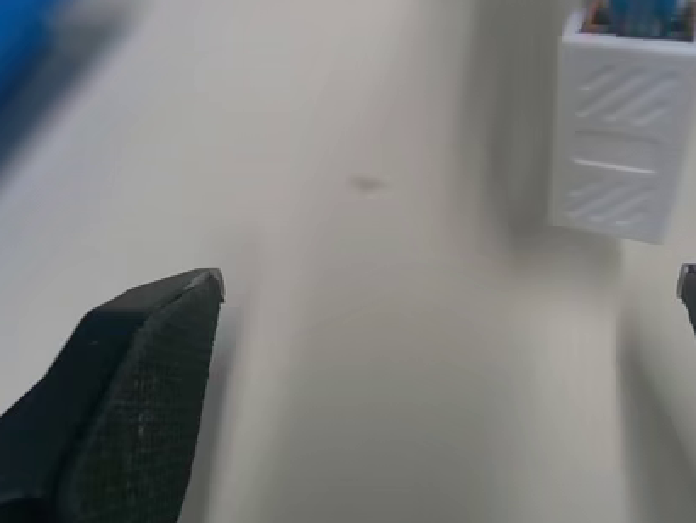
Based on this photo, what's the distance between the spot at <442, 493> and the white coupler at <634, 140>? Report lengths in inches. about 2.7 inches
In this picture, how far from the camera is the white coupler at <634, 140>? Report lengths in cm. about 10.4 centimetres
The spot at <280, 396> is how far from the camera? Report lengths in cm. about 13.1 centimetres
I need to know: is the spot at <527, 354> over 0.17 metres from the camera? no
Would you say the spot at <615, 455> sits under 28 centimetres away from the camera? yes
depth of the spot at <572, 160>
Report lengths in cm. about 11.0 centimetres
